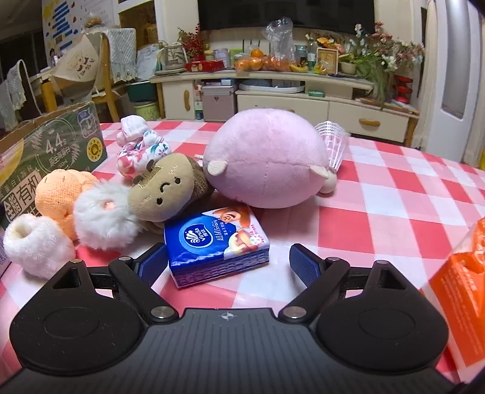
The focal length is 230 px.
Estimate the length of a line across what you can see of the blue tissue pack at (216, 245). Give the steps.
Actual span ≈ 5.3 cm
Edge pixels: (207, 211), (224, 275)
Span in pixels = √((224 − 207)² + (275 − 211)²) = 66 px
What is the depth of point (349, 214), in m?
0.22
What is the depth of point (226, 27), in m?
1.20
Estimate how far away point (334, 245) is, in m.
0.19
